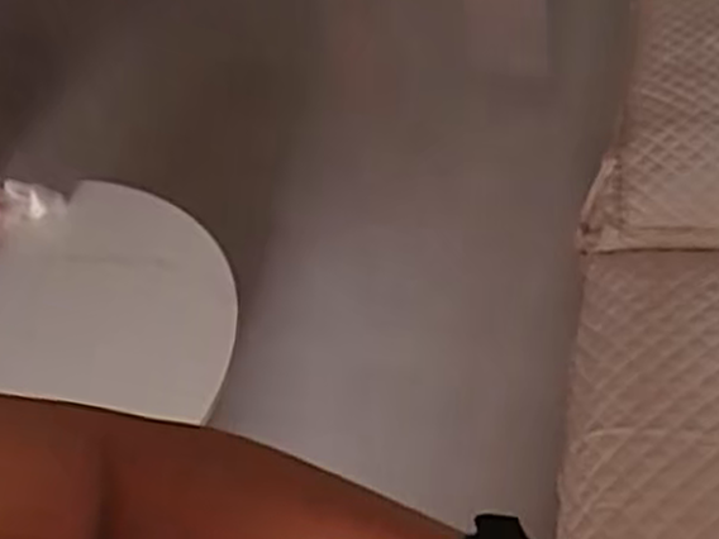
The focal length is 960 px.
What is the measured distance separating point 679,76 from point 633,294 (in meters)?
0.541

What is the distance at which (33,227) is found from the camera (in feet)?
5.532

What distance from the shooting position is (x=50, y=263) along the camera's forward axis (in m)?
1.657

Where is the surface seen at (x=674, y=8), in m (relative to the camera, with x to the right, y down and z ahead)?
(0.643, -0.538, 1.873)

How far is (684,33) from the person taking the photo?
1.814 m

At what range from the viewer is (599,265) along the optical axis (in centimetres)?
152.2

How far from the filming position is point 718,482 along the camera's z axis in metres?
1.135

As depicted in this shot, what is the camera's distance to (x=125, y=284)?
1.630m

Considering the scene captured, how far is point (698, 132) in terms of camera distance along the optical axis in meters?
1.602

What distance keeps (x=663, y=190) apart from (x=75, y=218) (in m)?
0.967

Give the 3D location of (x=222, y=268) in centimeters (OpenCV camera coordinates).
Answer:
(-20.7, -0.3, 161.6)

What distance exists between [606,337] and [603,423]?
162 millimetres

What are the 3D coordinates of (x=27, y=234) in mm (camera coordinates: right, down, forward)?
(-515, -59, 1689)

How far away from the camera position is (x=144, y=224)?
165.2cm

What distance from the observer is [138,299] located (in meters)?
1.626
